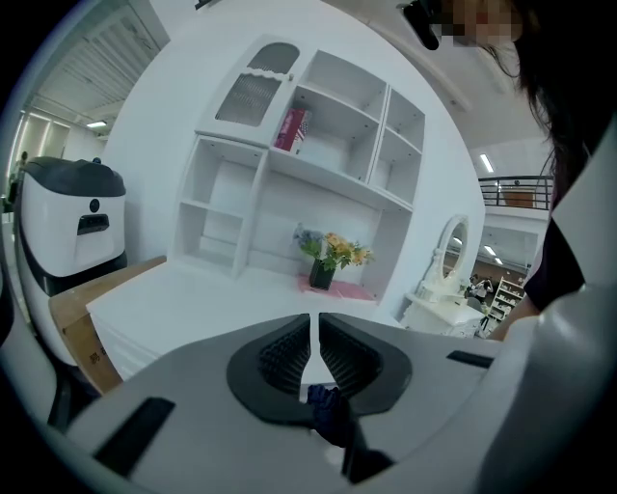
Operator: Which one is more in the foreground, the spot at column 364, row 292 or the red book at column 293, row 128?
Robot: the red book at column 293, row 128
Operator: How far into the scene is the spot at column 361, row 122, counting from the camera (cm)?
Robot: roughly 53.2 cm
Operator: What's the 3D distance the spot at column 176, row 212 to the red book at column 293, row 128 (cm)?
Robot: roughly 55.8 cm
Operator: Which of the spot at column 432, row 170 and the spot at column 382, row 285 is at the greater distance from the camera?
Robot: the spot at column 432, row 170
